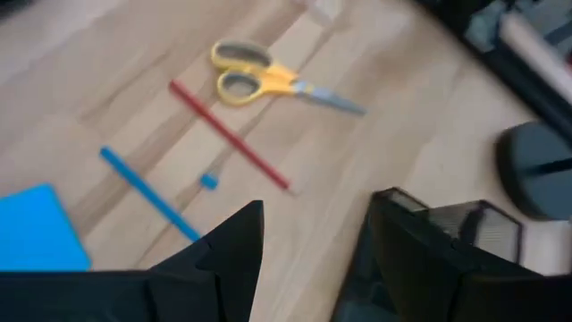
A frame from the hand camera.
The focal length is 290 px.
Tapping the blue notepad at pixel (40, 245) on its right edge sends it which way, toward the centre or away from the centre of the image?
Away from the centre
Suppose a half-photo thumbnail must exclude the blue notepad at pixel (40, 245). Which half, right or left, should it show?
Right
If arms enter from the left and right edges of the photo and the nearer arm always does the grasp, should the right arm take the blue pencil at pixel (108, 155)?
No
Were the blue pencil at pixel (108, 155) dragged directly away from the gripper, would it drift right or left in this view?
Left
